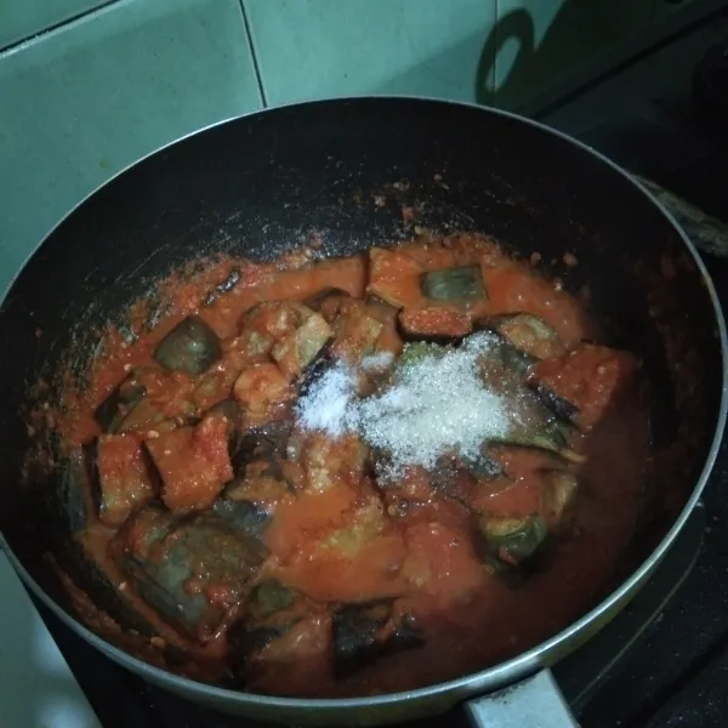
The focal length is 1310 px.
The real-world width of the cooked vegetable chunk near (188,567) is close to 3.8 centimeters.
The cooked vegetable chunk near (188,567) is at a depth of 44.5 centimeters.
